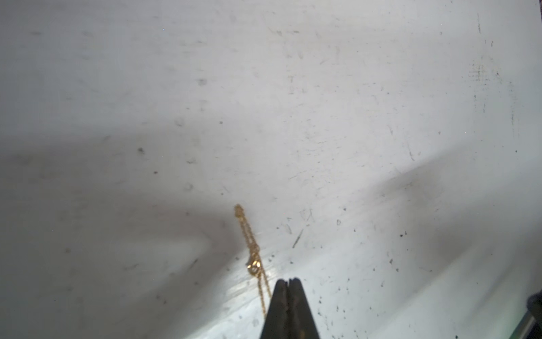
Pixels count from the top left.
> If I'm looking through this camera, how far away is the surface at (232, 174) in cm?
Around 11.9 cm
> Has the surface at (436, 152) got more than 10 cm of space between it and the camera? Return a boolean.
True
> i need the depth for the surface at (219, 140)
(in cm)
Around 11.7 cm
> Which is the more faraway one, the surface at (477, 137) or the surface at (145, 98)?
The surface at (477, 137)
